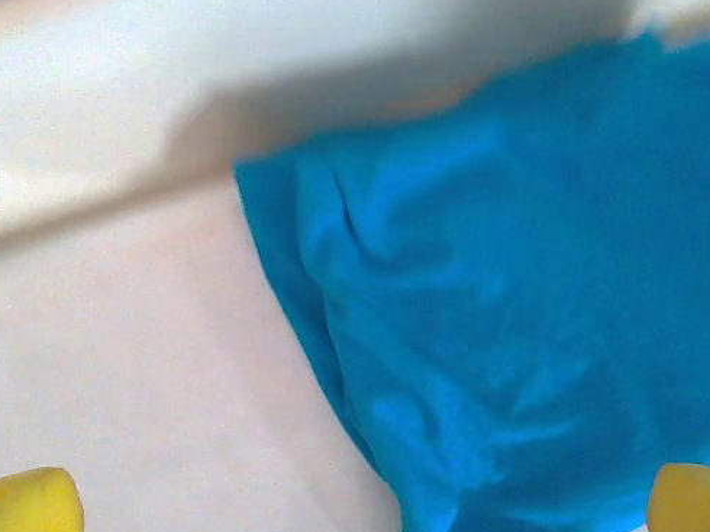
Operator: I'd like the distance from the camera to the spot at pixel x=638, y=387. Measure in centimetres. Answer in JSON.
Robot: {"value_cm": 24.5}
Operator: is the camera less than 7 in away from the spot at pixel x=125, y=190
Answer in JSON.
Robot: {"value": false}
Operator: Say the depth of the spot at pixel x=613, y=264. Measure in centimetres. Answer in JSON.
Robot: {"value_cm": 25.3}
